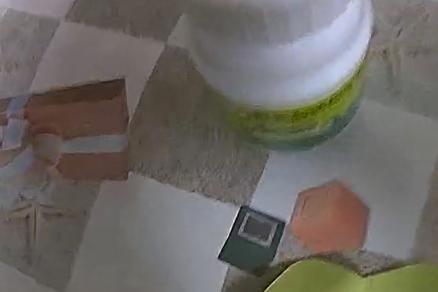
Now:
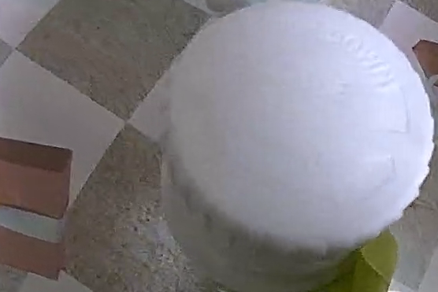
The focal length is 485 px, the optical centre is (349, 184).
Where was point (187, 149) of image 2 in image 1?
out of view
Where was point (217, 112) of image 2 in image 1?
out of view
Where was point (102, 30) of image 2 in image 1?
out of view
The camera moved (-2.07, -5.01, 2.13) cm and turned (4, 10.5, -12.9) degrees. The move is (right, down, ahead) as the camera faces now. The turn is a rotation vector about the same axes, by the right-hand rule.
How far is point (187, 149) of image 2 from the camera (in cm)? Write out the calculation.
In image 1: out of view, so can't triangulate
Depth by eye ~ 7.9 cm
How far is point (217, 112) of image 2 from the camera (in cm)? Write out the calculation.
In image 1: out of view, so can't triangulate
Depth by eye ~ 8.2 cm
